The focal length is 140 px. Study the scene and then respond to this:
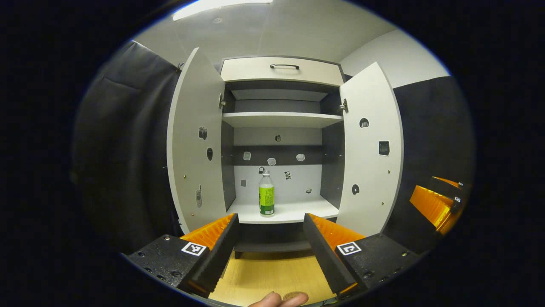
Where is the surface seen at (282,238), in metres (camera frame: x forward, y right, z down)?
(0.564, 0.051, 0.474)

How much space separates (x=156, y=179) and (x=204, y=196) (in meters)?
0.521

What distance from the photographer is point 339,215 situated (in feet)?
1.472

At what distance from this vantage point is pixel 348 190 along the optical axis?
0.415 metres

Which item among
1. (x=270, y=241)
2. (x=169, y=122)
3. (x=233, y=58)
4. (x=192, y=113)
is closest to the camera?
(x=169, y=122)

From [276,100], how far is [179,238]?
762mm

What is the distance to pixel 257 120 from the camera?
0.549 m

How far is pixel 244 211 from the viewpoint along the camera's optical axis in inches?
21.19

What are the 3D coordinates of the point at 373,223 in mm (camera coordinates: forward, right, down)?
(253, 283, 213)

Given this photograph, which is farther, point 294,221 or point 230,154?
point 230,154

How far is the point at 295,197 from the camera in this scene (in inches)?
28.36

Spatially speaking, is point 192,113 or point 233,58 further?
point 233,58

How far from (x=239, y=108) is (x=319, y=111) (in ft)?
1.482

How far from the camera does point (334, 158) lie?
575mm

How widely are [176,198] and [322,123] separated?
618mm

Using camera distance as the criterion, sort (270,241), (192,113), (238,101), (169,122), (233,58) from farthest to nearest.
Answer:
(238,101) → (270,241) → (233,58) → (192,113) → (169,122)

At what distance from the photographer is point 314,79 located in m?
0.432

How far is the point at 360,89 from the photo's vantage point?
0.326m

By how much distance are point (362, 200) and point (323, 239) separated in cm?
34.9

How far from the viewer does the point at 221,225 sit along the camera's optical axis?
0.115 meters

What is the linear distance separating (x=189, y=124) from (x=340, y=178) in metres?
0.559

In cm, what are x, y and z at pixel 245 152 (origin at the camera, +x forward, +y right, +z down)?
(70.7, -13.9, -1.6)

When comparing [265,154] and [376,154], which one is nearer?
[376,154]
